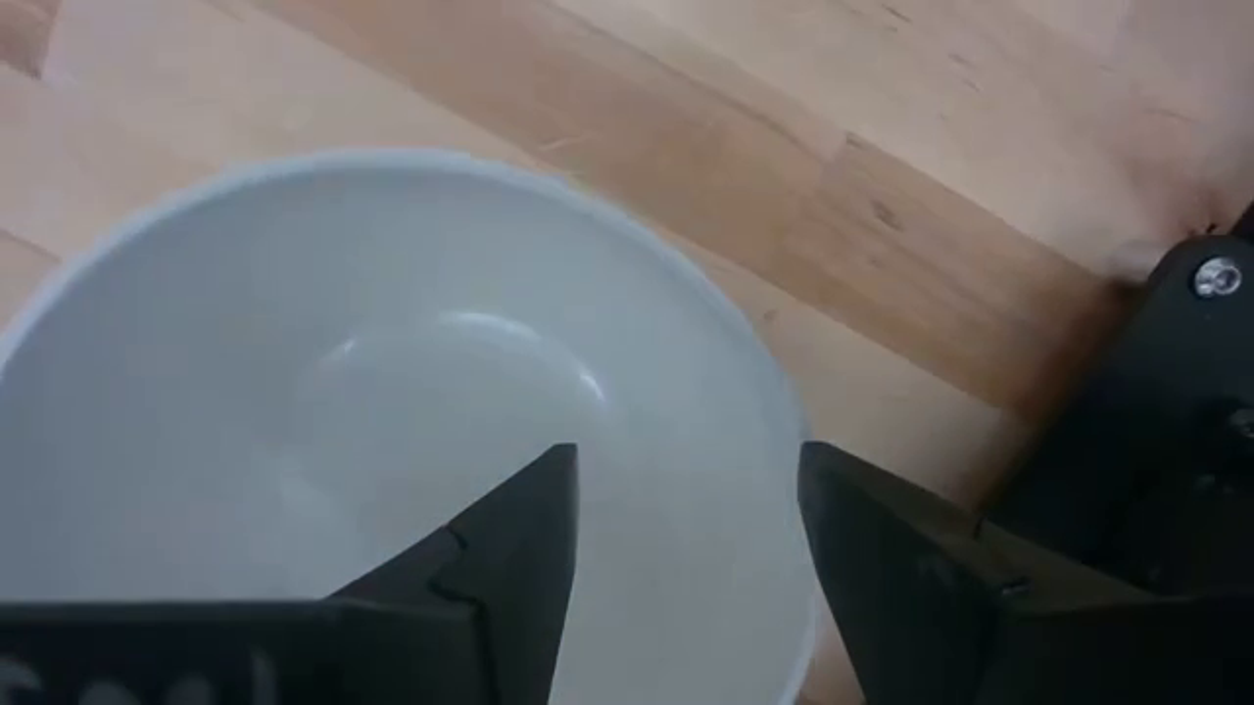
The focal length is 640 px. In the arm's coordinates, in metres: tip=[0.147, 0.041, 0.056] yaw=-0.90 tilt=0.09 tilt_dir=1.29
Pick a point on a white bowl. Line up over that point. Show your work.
White bowl: pixel (373, 320)
Where the gripper would land: (681, 356)
Offset right in the picture ≈ -0.084 m
Offset up in the picture ≈ 0.010 m
Picture right, in the arm's axes = (cos(yaw), sin(yaw)) = (cos(-0.90), sin(-0.90)) = (0.622, -0.783)
Picture up, in the arm's axes = (-sin(yaw), cos(yaw)) = (0.783, 0.622)
Move = offset right × picture right + offset up × picture up = -0.084 × (0.622, -0.783) + 0.010 × (0.783, 0.622) = (-0.044, 0.072) m
New position = tip + move = (0.147, 0.041) + (-0.044, 0.072) = (0.103, 0.113) m
Distance to move = √((-0.044)² + 0.072²) = 0.084 m
Lined up before moving (within 0.02 m)? 0.084 ≥ 0.02, so no
